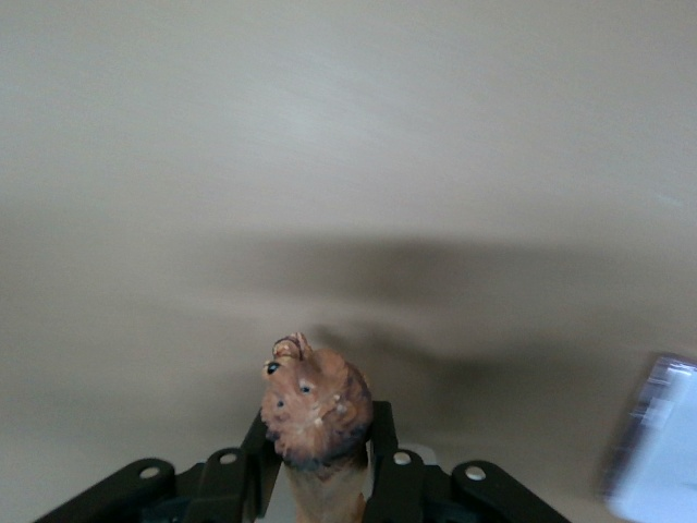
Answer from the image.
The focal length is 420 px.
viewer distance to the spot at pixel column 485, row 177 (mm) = 198
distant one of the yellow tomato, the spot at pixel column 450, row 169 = Not in this picture
